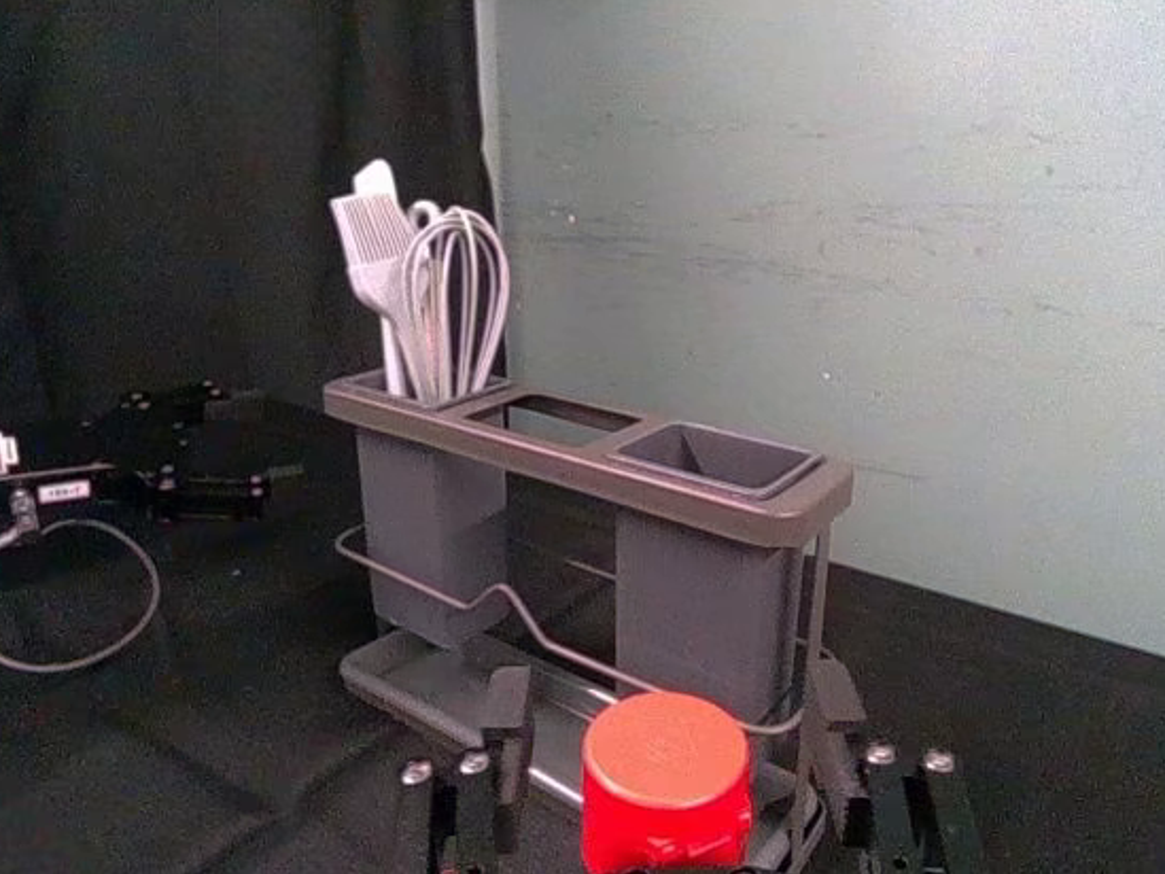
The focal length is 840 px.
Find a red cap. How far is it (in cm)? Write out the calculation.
Location: (667, 779)
Edges: (582, 783), (752, 783)
Span in pixels = 752 - 582 = 170 px
Actual span: about 2.8 cm
Depth = focal length * actual span / span in pixels = 840 * 2.8 / 170 = 13.8 cm
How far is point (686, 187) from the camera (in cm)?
88.7
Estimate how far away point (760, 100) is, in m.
0.82
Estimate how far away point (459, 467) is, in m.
0.37
